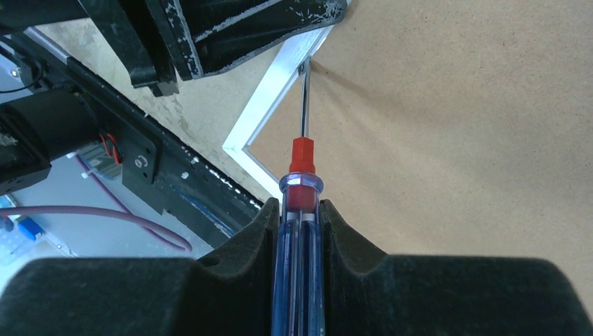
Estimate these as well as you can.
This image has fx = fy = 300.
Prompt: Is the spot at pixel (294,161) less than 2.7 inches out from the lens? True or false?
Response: False.

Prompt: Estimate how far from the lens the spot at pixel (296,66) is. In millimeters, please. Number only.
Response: 188

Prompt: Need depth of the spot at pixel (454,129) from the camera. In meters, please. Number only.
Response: 0.165

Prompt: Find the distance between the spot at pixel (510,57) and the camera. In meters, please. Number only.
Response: 0.138

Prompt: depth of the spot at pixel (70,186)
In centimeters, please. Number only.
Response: 46.6

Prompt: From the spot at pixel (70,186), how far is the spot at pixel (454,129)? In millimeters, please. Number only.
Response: 537

